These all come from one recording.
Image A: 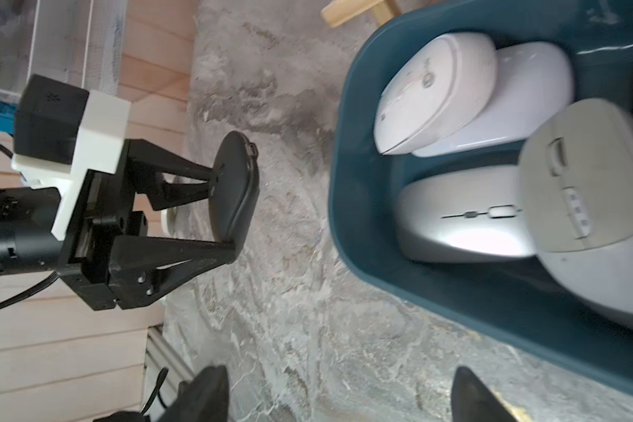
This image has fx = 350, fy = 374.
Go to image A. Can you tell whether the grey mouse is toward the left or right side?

Right.

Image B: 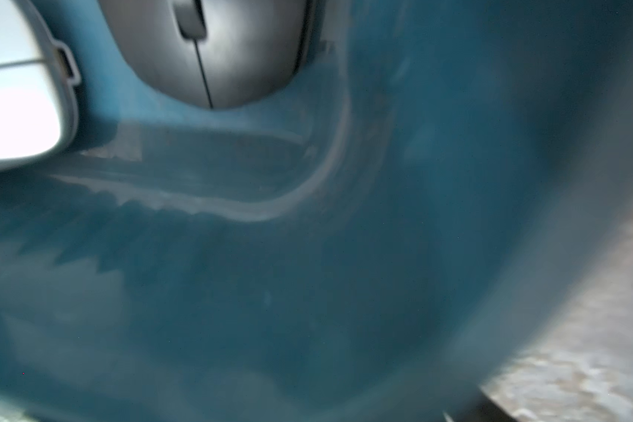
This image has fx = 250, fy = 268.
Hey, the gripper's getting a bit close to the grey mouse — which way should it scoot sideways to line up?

Left.

